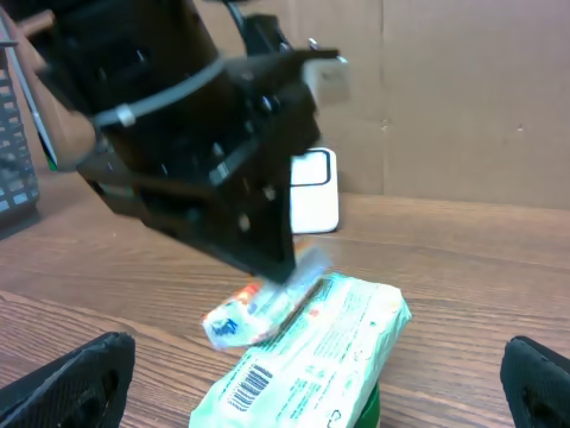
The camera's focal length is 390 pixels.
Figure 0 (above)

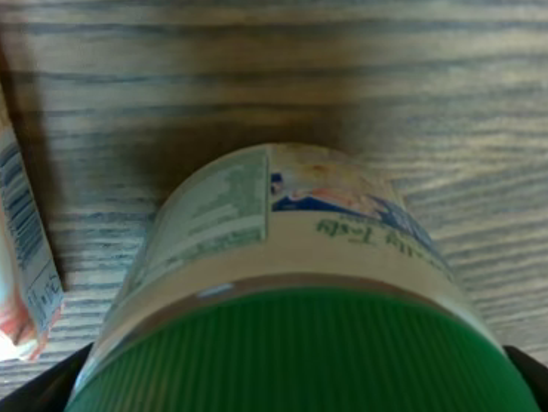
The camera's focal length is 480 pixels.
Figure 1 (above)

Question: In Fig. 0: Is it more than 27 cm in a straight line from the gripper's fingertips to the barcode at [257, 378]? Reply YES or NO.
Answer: NO.

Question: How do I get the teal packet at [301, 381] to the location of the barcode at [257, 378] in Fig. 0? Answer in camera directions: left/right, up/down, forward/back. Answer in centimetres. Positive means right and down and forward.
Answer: (-2.1, 0.0, 0.2)

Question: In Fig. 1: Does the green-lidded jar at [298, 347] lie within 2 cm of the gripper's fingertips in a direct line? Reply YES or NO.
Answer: NO.

